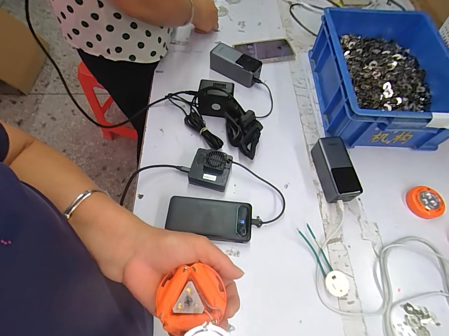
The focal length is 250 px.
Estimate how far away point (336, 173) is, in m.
0.487
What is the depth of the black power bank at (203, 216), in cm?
46.8
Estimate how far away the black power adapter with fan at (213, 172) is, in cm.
50.7
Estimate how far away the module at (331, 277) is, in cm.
44.5
